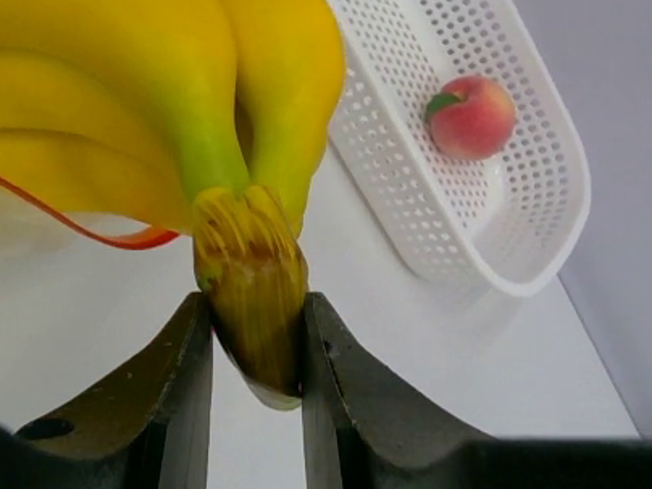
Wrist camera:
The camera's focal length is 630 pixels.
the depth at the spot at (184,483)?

Looks like 8.9cm.

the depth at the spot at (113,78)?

Looks like 14.5cm.

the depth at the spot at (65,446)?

Looks like 6.4cm.

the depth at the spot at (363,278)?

Looks like 50.7cm.

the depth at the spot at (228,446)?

Looks like 39.4cm.

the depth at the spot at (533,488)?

Looks like 3.4cm.

